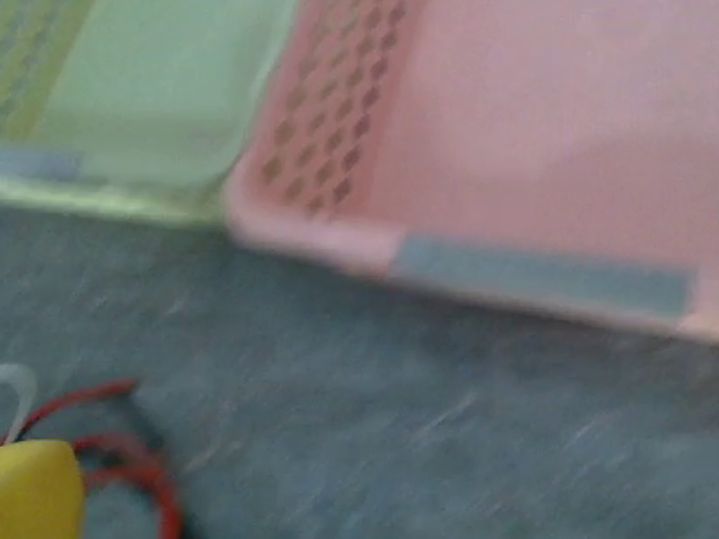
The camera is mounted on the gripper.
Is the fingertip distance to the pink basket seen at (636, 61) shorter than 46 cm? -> yes
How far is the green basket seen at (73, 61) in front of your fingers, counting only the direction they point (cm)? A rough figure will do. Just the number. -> 32
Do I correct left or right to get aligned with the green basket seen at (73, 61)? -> left
